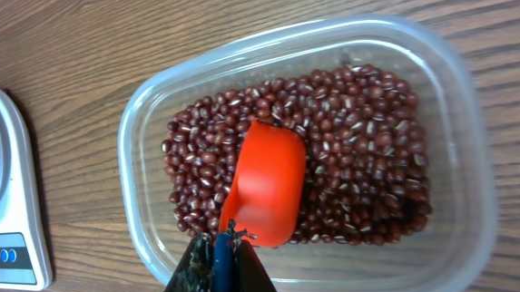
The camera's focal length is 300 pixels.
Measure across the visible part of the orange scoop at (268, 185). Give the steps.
Actual size ≈ 3.4 cm
Edges: (235, 175), (300, 196)
Size in the image = √((300 − 235)² + (196 − 175)²) = 68 px
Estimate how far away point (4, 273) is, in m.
0.31
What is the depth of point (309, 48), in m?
0.12
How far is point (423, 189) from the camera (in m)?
0.13
